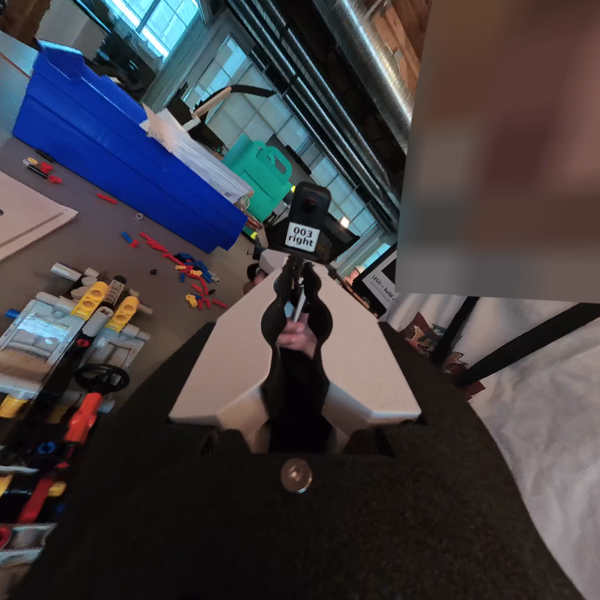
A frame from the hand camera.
- closer to camera: the point at (x=401, y=342) or the point at (x=72, y=341)?
= point at (x=401, y=342)
- closer to camera: the point at (x=29, y=57) or the point at (x=161, y=370)?
= point at (x=161, y=370)
- closer to camera: the point at (x=209, y=428) or the point at (x=389, y=104)?
= point at (x=209, y=428)
- Camera-to-point at (x=586, y=417) range, in mm? Leave out the unit.
= 193
- What distance is there between the point at (x=72, y=341) and the point at (x=586, y=417), in mm? Leave out the unit.
= 351
- The point at (x=29, y=57) is how far from the point at (x=161, y=370), in mm? Leave out the unit.
= 849
